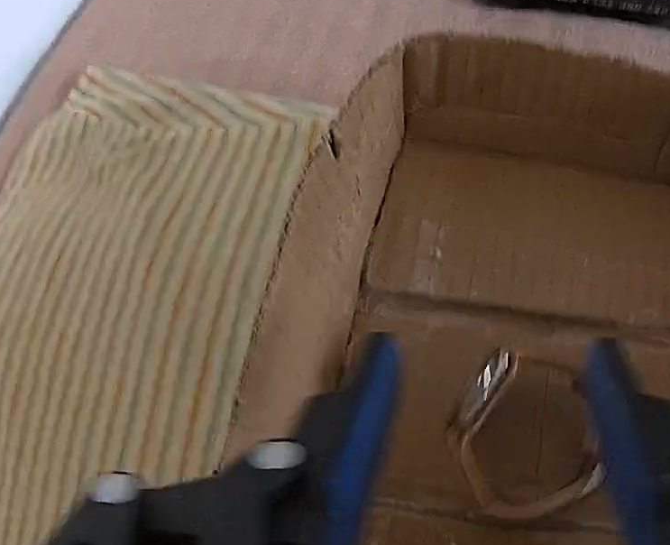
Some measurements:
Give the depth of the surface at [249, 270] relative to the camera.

9.2 inches.

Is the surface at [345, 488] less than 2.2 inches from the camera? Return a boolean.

False

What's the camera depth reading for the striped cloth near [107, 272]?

9.5 inches.

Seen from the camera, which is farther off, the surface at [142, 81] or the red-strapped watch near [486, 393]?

The surface at [142, 81].

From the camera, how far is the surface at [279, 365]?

6.5 inches.

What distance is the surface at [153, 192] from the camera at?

10.2 inches.

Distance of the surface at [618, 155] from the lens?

8.6 inches.

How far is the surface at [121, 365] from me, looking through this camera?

8.8 inches.

